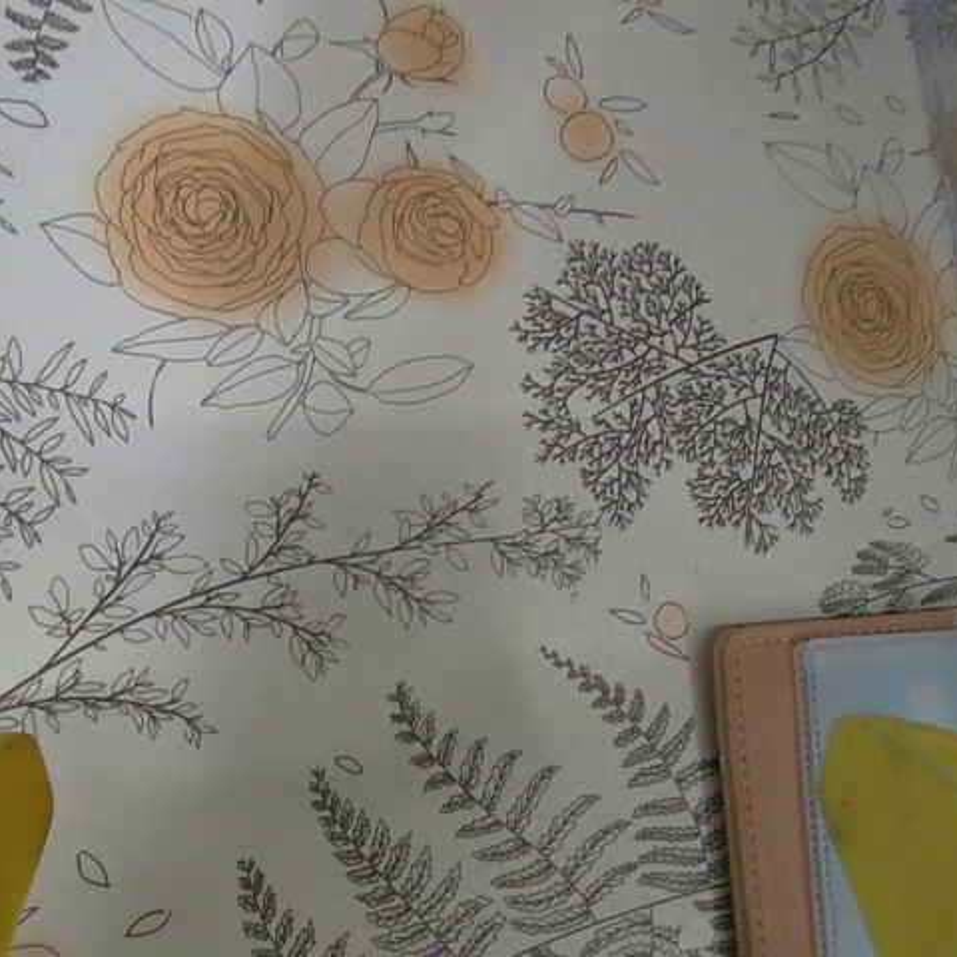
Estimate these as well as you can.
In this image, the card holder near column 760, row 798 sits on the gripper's right.
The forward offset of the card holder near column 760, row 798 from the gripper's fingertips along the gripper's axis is 3.6cm.
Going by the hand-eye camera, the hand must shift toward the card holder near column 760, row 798 down.
